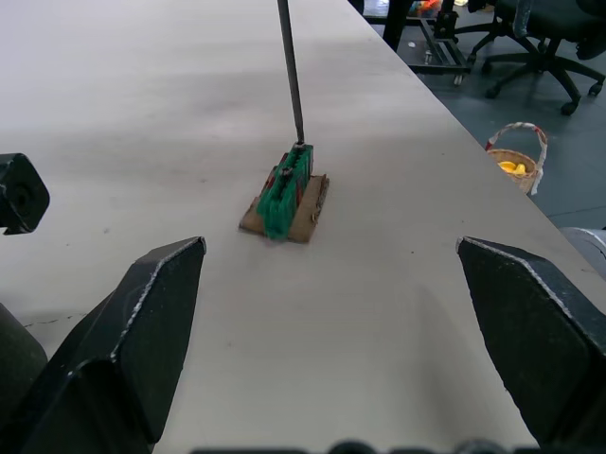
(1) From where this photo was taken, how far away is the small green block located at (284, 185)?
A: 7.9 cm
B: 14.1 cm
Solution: B
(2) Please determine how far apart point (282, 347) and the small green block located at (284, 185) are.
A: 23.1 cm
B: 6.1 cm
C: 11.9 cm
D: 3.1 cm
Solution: B
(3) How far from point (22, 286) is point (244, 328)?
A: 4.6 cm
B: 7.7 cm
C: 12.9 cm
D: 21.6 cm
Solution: B
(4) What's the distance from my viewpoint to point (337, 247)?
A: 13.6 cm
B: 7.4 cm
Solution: A
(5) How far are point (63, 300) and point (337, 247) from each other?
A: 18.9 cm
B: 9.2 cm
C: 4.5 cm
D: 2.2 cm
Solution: B
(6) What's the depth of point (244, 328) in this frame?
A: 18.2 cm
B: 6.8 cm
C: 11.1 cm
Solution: C
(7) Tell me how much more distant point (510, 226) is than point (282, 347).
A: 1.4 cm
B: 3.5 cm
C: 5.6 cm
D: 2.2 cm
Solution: B
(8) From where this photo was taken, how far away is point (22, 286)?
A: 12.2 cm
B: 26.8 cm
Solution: A
